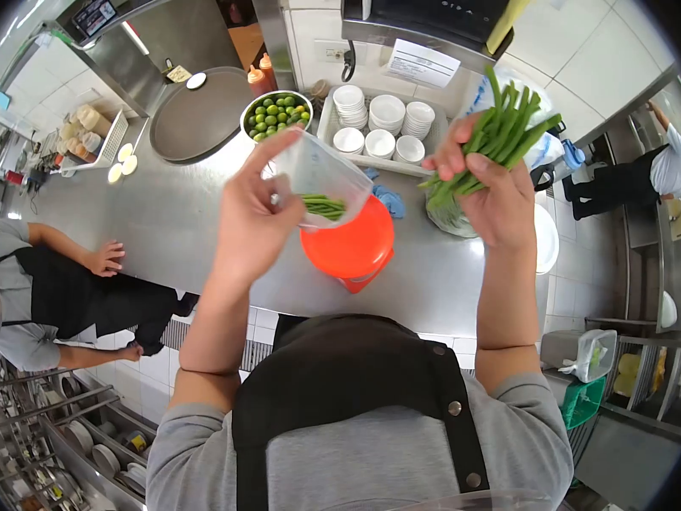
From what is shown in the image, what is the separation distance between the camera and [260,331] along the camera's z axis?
1433mm

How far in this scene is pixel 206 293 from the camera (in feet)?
0.79

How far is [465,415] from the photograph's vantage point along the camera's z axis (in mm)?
190

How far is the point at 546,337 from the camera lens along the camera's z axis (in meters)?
1.49

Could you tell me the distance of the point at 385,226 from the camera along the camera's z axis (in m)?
0.48

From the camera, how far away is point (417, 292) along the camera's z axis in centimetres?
66.6

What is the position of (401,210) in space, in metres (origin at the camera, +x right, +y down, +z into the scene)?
(0.147, -0.108, 0.616)

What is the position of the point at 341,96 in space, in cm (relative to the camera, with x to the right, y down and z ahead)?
(0.7, -40.4, 57.8)

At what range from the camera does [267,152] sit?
0.716 feet

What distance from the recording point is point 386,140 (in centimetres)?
59.4

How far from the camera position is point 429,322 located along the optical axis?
659 mm

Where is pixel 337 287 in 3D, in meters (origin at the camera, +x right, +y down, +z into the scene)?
(-0.008, 0.079, 0.651)

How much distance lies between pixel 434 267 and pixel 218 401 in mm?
578
